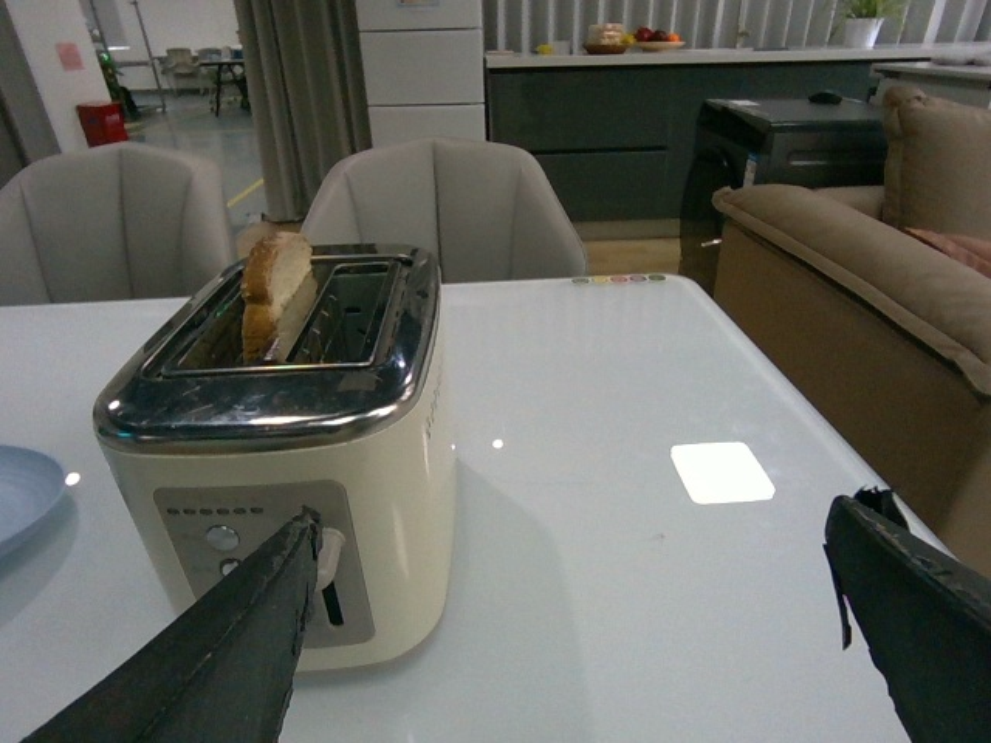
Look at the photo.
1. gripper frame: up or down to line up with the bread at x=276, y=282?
Down
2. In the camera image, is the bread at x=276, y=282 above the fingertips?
Yes
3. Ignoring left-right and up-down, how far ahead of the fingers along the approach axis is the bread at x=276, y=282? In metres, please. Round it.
About 0.25 m
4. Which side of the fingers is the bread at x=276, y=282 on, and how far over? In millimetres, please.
Left 134 mm
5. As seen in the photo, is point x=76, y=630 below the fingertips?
Yes
